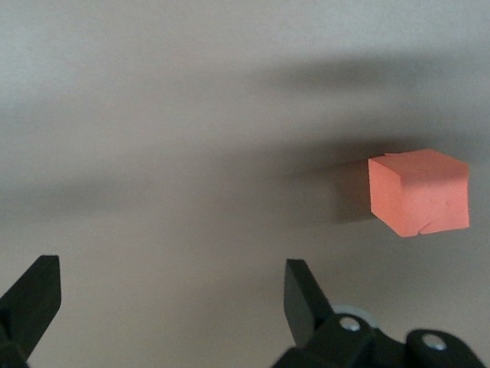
Viewed through the wrist-mounted camera, the orange block at 417,186 is displaced vertically from the gripper's boresight by 0.5 cm up.
Along the tool axis, the orange block at 417,186 sits beyond the tool tip by 16.1 cm.
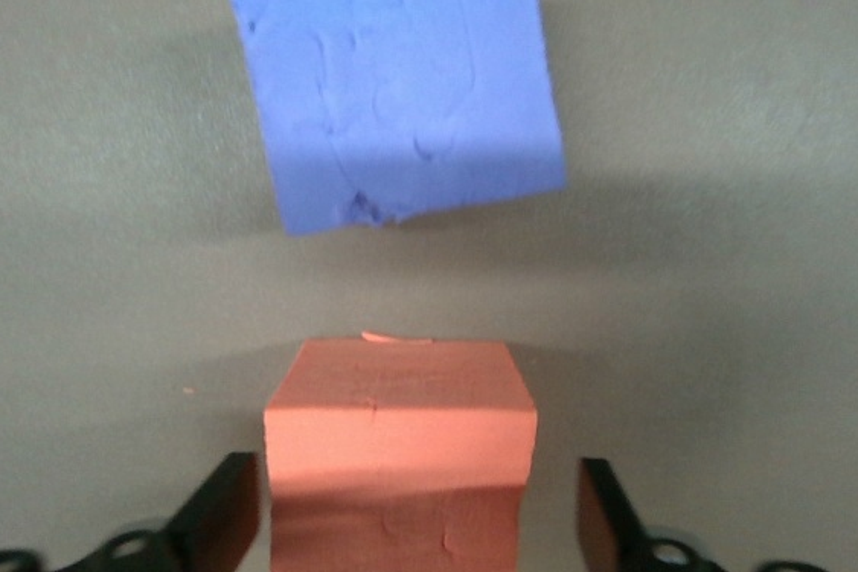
Viewed through the wrist-mounted camera, the purple-blue block at 395,51 is displaced vertically from the gripper's boresight by 11.1 cm up.
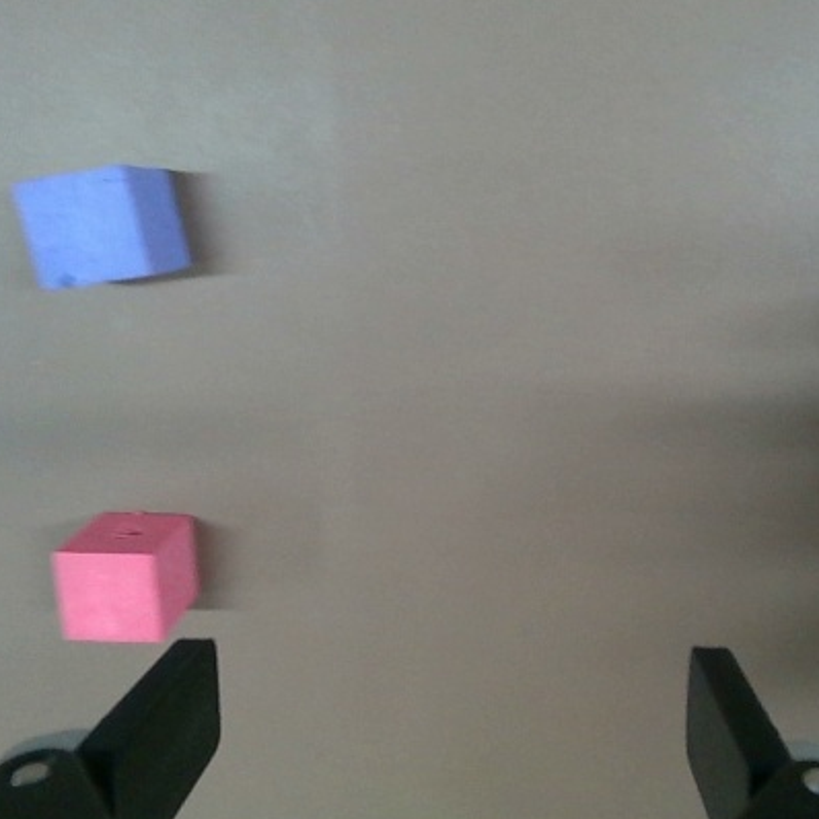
Viewed through the wrist-mounted camera, the purple-blue block at 101,225 is displaced vertically from the gripper's boresight by 12.7 cm up.
